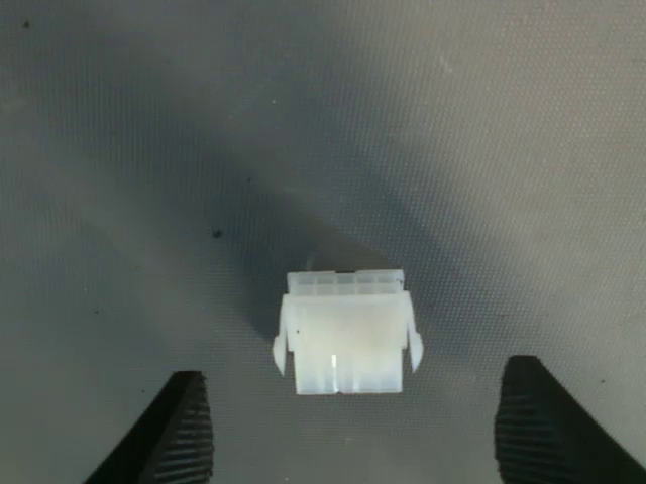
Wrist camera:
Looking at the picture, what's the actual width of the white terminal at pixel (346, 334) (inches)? About 1.1 inches.
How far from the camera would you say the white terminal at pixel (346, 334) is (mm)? Depth: 116 millimetres.
